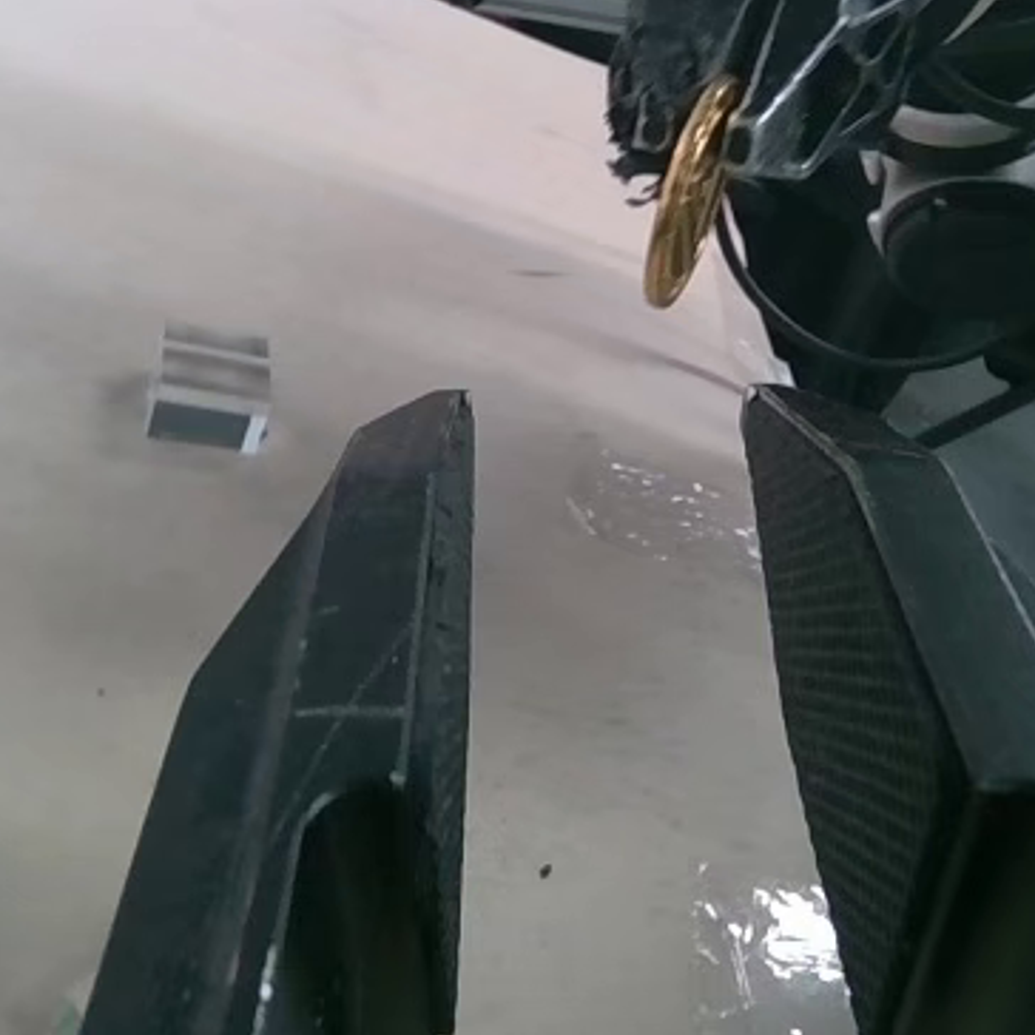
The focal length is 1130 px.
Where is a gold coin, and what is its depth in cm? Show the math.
Pixel: (692, 189)
Edges: (653, 306), (730, 76)
Apparent span = √((730 - 653)² + (306 - 76)²) = 243 px
Physical span ≈ 2.4 cm
Depth = focal length × physical span / apparent span = 1130 × 2.4 / 243 = 11.2 cm
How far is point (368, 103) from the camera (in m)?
0.487
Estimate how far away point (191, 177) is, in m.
0.383
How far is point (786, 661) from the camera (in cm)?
8.6
